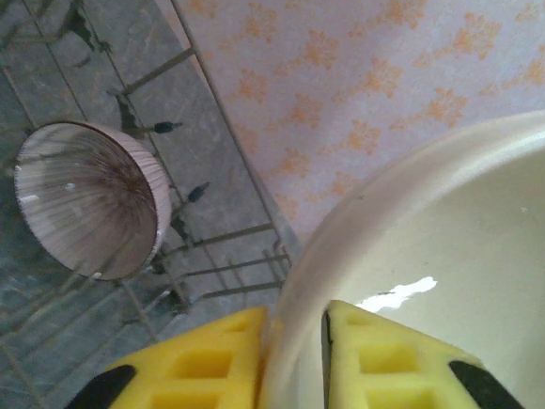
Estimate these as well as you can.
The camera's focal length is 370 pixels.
- Is the white bowl at <468, 242> on the gripper's right or left side?
1) left
2) right
- 2) right
- How far forward of the tool tip is the patterned bowl at <92, 192>, along the tool axis?
1) 180 millimeters
2) 718 millimeters
3) 1434 millimeters
4) 359 millimeters
- 1) 180 millimeters
- lateral delta fingertips to the patterned bowl at <92, 192>
1) right 160 millimeters
2) left 160 millimeters
- 2) left 160 millimeters
- After going 10 millimeters forward, am I still short of the white bowl at <468, 242>?
1) Yes
2) No
- 1) Yes
